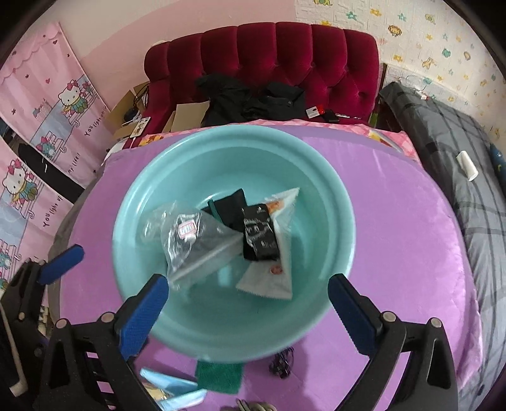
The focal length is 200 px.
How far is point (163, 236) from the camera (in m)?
0.199
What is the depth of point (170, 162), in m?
0.246
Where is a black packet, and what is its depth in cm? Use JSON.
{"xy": [259, 243], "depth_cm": 20.5}
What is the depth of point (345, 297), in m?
0.086
